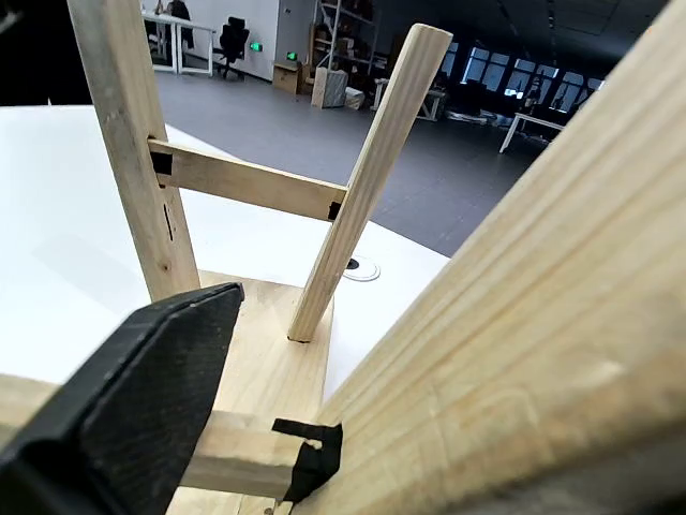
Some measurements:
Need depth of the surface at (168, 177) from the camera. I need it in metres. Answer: Estimated at 0.177 m.
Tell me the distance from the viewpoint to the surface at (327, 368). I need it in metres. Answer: The surface at (327, 368) sits about 0.267 m away.
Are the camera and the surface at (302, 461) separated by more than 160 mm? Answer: no
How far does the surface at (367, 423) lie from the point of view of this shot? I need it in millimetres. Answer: Around 74 mm.
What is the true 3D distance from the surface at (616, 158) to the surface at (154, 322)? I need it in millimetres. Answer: Straight line: 81 mm.
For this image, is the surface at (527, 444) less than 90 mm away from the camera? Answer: yes
